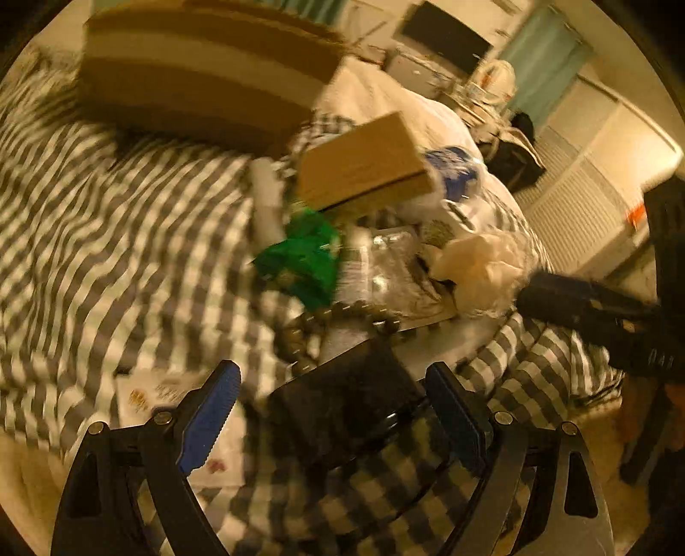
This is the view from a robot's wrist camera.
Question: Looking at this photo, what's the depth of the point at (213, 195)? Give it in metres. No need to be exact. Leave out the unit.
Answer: 0.19

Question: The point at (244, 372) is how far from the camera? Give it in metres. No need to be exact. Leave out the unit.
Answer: 0.13

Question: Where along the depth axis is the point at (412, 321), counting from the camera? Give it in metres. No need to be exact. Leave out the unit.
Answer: 0.18

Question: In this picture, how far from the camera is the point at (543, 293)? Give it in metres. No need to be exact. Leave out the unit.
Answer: 0.10

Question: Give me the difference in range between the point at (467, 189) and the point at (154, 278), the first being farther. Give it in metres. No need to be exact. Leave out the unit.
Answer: 0.06

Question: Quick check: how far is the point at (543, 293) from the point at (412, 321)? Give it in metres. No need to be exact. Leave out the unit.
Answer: 0.09

